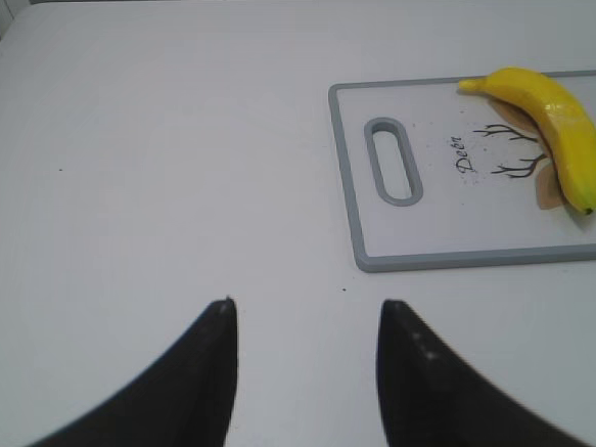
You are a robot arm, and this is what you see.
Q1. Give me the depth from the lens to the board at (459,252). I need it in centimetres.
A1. About 39.8 cm.

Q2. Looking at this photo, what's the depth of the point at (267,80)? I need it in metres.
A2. About 0.541 m.

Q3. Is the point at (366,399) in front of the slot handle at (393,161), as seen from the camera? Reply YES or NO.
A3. YES

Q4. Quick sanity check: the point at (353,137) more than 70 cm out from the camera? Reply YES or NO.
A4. NO

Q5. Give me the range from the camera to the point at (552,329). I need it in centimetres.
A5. The camera is 36.3 cm from the point at (552,329).

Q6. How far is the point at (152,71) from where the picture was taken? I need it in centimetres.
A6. The depth is 55.5 cm.

